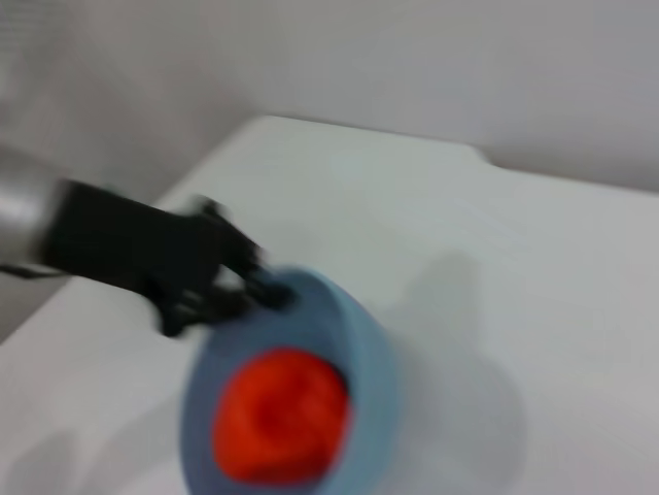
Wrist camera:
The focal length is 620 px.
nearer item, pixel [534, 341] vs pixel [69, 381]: Pixel [534, 341]
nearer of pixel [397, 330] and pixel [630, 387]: Pixel [630, 387]
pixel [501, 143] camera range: 54.5 cm
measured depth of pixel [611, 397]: 34.6 cm
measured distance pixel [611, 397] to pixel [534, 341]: 5.9 cm
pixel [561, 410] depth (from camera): 35.3 cm
